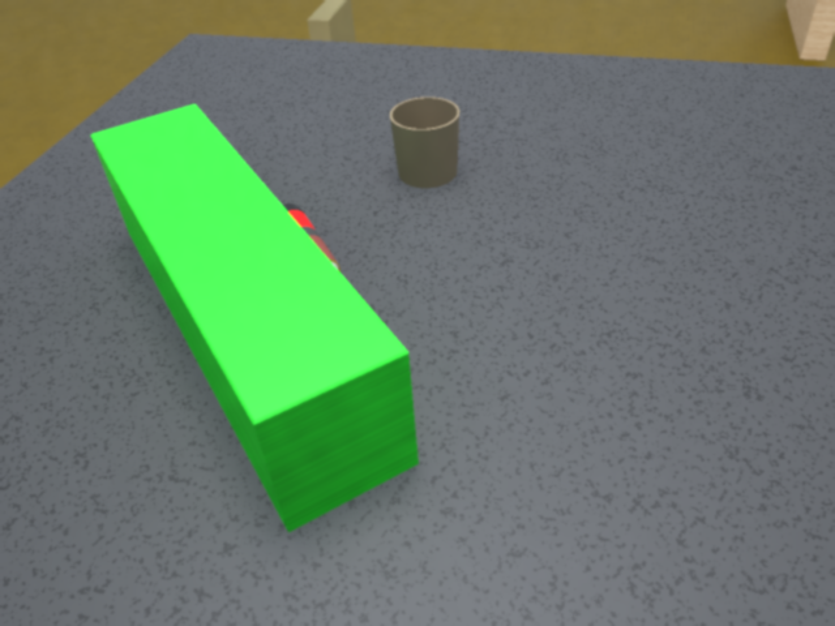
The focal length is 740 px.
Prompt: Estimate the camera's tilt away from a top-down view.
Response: 48°

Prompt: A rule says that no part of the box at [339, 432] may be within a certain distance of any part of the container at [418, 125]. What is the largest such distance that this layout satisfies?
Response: 97 millimetres

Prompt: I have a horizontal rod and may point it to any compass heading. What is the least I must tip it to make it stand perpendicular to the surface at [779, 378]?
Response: 90°

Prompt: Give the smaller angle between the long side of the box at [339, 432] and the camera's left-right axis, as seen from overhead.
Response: 59°

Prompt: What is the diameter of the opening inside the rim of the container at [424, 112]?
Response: 38 millimetres

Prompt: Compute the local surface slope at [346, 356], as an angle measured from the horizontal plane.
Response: 0°

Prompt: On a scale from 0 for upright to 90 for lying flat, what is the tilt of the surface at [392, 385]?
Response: 0°

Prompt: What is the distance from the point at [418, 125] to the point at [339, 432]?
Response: 254 millimetres

